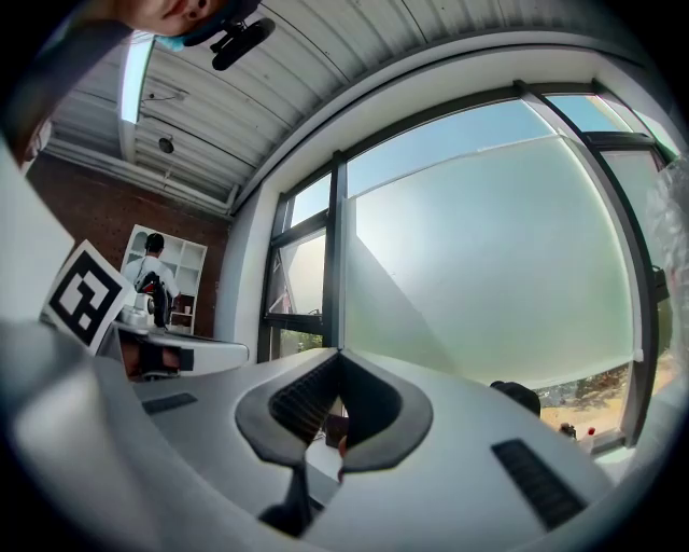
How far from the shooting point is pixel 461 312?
61.8 centimetres

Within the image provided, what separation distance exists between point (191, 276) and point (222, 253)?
649 millimetres

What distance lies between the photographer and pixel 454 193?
723 millimetres

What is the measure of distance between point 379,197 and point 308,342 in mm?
1188

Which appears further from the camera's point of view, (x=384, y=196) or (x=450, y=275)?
(x=384, y=196)

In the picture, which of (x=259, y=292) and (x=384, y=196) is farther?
(x=259, y=292)

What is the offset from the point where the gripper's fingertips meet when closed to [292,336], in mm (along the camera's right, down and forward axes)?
(-439, 522, 1247)

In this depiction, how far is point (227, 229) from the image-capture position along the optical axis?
88.29 inches

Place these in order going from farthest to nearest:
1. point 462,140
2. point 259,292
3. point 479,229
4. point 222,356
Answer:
point 259,292, point 462,140, point 479,229, point 222,356

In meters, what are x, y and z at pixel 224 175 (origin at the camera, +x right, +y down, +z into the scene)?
(-1.609, -1.317, 1.739)

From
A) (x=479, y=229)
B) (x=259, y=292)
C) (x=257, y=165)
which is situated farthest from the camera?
(x=257, y=165)

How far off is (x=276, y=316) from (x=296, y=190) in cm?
140.8

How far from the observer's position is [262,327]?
1450 mm

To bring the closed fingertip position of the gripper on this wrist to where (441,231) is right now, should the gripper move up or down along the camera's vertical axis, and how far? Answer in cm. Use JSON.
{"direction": "up", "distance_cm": 26.0}

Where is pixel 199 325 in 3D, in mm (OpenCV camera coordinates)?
(-1944, 722, 1739)

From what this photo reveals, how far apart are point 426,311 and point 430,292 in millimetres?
89

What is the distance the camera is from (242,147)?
4.628ft

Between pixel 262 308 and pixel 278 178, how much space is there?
140.3cm

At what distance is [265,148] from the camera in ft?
4.879

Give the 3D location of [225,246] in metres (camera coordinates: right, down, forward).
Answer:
(-1.809, -0.395, 2.190)

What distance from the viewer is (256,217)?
156.9 centimetres

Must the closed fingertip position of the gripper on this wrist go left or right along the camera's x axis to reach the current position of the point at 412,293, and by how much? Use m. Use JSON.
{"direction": "right", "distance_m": 0.358}

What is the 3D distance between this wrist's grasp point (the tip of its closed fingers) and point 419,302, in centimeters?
75.2

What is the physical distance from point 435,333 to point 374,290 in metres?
0.396

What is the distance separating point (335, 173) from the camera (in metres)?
1.232

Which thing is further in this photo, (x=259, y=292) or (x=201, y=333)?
(x=201, y=333)

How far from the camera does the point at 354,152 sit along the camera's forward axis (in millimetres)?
1263
